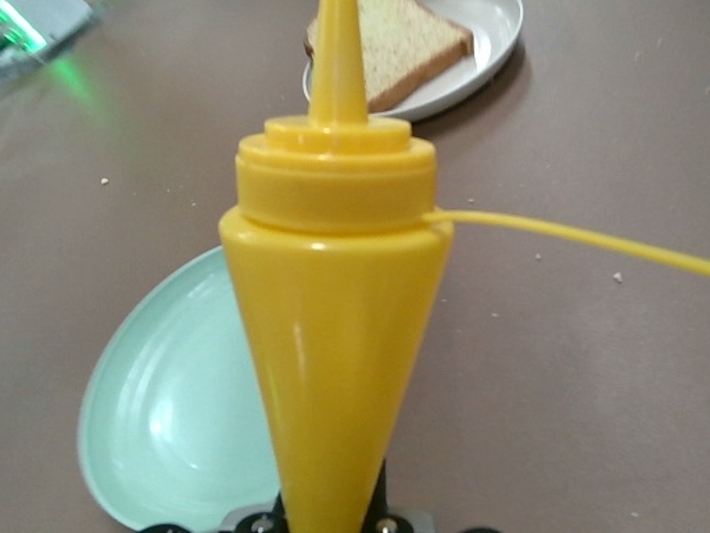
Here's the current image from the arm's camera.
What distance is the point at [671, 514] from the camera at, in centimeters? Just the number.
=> 20.8
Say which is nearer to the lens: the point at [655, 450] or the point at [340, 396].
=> point at [340, 396]
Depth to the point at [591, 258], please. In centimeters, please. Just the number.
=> 29.8
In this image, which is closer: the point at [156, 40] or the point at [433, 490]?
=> point at [433, 490]
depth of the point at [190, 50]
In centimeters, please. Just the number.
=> 71.7
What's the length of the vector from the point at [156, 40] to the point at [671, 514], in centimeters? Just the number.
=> 82.8
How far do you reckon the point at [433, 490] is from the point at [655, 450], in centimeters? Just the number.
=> 10.1
